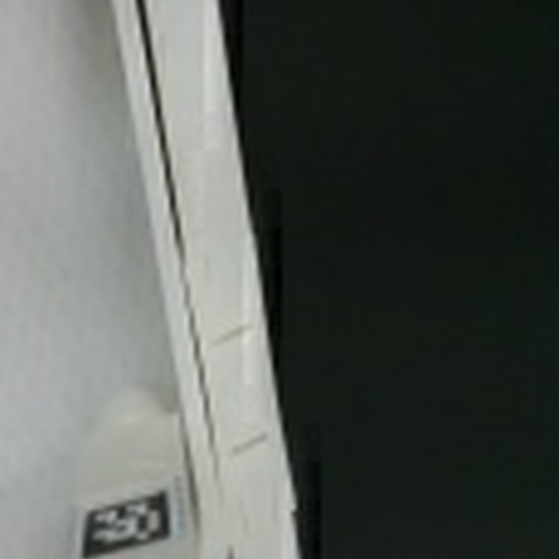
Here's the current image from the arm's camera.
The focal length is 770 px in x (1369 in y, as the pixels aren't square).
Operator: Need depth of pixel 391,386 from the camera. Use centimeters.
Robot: Approximately 27.1 cm.
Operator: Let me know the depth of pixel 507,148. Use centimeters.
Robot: Pixel 507,148 sits about 27.3 cm away.
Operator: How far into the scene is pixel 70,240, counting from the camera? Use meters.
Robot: I'd say 0.245 m.
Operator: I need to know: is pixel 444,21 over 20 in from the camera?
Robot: No
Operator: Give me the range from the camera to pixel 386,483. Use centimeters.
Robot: It's 27.3 cm away.
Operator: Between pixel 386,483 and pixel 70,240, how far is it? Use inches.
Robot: Roughly 4.7 in in a straight line.
